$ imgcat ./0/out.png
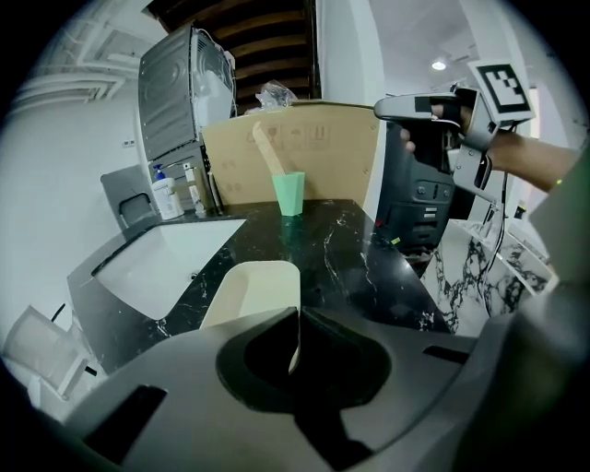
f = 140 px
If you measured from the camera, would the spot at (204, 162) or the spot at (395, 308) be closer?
the spot at (395, 308)
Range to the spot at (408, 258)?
0.814 meters
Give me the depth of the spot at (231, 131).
0.312 meters
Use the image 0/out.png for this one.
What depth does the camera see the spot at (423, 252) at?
0.782 meters
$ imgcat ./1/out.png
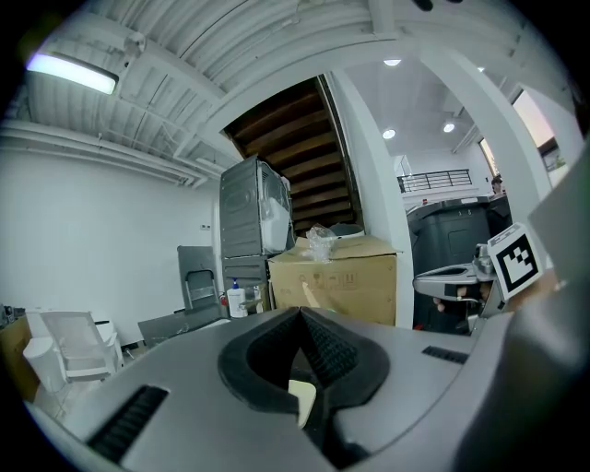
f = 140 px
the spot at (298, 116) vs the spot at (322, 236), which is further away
the spot at (298, 116)
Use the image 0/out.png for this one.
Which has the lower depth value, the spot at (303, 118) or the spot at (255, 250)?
the spot at (255, 250)
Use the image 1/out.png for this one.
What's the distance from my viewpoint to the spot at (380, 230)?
0.853 meters
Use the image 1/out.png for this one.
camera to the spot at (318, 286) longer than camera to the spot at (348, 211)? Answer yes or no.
no
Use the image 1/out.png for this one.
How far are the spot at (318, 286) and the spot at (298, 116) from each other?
1.759 meters
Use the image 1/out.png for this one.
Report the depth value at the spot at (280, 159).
1.655 meters
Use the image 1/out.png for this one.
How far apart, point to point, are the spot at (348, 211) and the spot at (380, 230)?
1.399 meters
